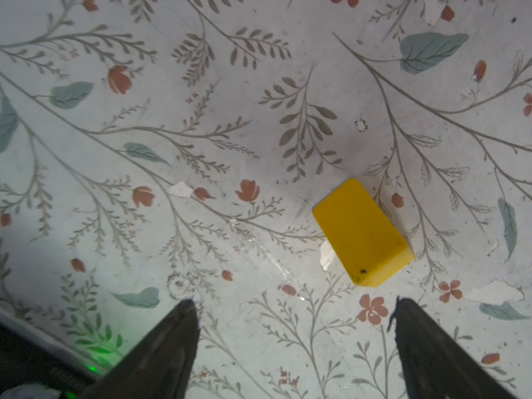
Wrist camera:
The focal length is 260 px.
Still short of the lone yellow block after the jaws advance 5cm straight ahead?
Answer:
No.
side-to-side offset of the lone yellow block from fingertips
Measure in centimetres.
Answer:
3.1cm to the right.
